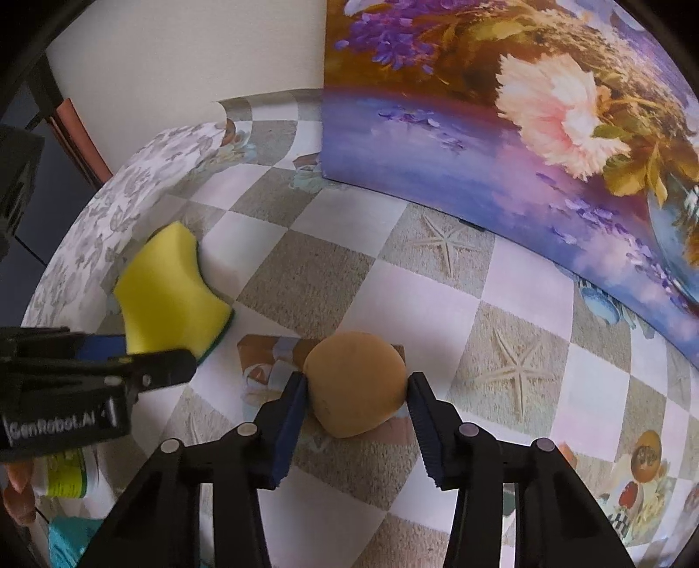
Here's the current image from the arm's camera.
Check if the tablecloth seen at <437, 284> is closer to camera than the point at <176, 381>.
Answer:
no
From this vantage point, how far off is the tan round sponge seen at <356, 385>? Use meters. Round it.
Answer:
0.11 m, roughly.
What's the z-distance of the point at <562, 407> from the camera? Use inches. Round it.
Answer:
It's roughly 4 in from the lens.
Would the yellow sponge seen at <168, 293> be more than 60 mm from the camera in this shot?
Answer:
yes
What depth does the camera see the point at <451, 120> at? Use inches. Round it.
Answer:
Its depth is about 5 in.
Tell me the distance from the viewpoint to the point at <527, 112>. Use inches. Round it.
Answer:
That's 4 in.
